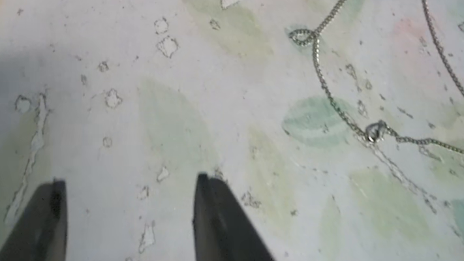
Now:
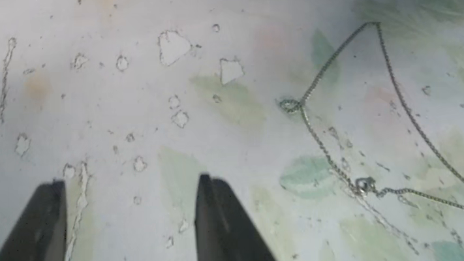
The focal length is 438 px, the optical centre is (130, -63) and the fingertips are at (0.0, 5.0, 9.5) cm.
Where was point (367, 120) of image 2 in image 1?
[391, 58]
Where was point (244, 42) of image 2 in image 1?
out of view
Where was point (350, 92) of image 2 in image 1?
[375, 25]
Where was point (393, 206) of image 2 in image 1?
[412, 158]
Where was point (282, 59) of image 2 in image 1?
out of view
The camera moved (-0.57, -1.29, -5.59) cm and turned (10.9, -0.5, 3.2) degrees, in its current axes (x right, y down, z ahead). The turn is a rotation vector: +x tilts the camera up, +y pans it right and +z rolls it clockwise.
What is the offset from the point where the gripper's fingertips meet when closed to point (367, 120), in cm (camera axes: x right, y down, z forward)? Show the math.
In image 1: (391, 58)
Lens distortion: small
Corrected for the turn = (391, 58) rotated by (-10.9, 0.5, -3.2) degrees = (425, 138)
Disparity in x = 425 - 367 = 58 px
Pixels from centre = 425 - 130 = 295 px
Depth = (focal length * move right - pixels from centre * move ahead) / disparity = (438 * (-0.57) - 295 * (-5.59)) / 58 = (-249.66 - (-1649.05)) / 58 = 1399.39 / 58 = 24.1 cm
Right of the camera ≈ 13.1 cm
Down from the camera ≈ 9.4 cm
Offset = (right, down, depth) - fingertips = (13.1, 9.4, 24.1) - (0.0, 5.0, 9.5) = (13.1, 4.4, 14.6) cm
Between the fingers? no
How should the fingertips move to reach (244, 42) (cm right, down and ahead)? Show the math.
In image 1: out of view, so can't triangulate
Depth by eye ≈ 25.8 cm
Right of the camera ≈ 6.7 cm
Down from the camera ≈ 5.8 cm
Offset = (right, down, depth) - fingertips = (6.7, 5.8, 25.8) - (0.0, 5.0, 9.5) = (6.7, 0.8, 16.3) cm
Between the fingers? no
